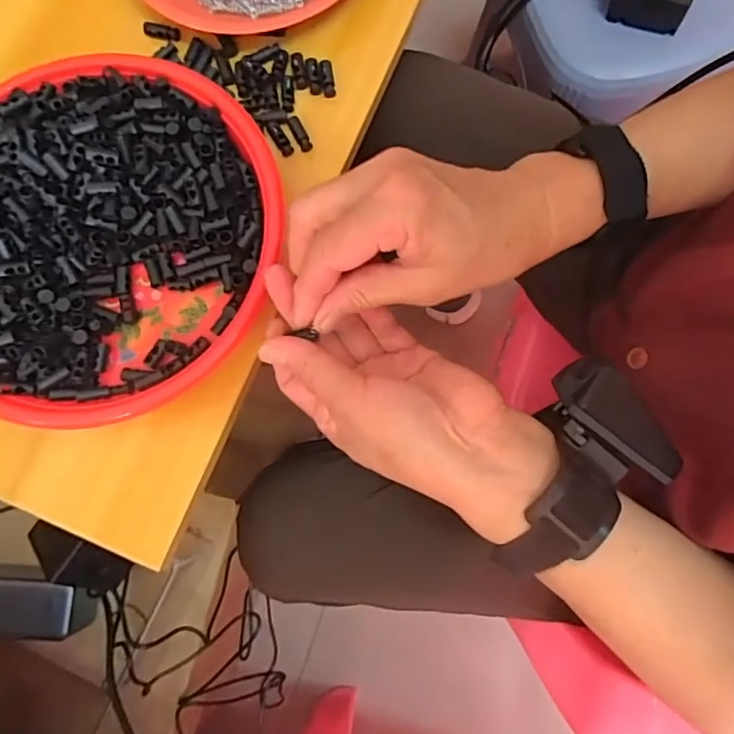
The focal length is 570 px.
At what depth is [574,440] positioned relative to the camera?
26.2 cm

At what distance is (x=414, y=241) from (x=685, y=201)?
0.17m

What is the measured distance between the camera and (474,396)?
0.26 metres

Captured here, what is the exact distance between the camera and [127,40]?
0.41 m

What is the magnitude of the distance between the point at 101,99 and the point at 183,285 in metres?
0.13

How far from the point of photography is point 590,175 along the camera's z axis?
0.27 metres

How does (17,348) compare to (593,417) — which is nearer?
(593,417)

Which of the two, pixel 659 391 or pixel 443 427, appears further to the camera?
pixel 659 391

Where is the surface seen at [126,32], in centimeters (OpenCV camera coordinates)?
(-17.2, -24.1, 40.8)

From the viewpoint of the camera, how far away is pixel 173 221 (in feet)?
1.19

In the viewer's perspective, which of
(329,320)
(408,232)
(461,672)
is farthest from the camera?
(461,672)

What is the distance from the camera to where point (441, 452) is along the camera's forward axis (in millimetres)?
248

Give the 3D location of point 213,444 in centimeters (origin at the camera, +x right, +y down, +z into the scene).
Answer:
(-9.6, 4.8, 37.2)

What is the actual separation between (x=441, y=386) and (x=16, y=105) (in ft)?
1.07

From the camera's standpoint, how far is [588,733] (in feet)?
1.10

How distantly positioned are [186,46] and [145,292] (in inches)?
7.14

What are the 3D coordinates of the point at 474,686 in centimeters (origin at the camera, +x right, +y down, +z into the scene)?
(15.7, 45.7, 84.1)

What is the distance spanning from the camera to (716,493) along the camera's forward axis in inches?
10.45

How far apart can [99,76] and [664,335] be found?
15.46 inches

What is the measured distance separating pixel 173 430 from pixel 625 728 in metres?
0.32

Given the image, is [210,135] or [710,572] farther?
[210,135]

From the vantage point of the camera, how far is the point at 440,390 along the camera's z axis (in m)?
0.27

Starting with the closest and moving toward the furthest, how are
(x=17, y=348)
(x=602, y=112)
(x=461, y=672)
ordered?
1. (x=17, y=348)
2. (x=602, y=112)
3. (x=461, y=672)
